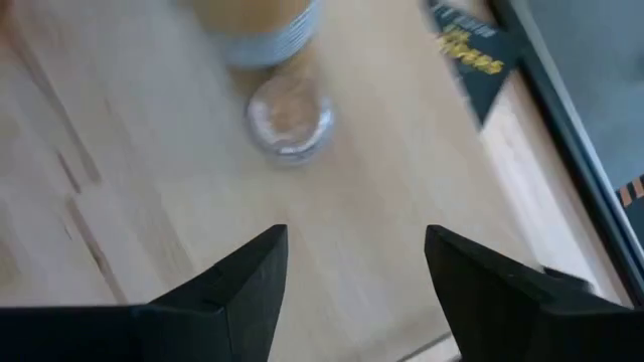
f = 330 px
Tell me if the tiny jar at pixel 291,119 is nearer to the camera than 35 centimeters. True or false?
True.

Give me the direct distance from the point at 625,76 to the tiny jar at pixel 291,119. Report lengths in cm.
About 167.8 centimeters.

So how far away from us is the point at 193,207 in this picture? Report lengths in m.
It's roughly 0.188 meters from the lens.

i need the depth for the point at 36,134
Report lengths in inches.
Around 12.3 inches.

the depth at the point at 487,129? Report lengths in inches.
Roughly 14.3 inches from the viewpoint.

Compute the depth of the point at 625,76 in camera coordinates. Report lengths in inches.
Somewhere near 50.8 inches.

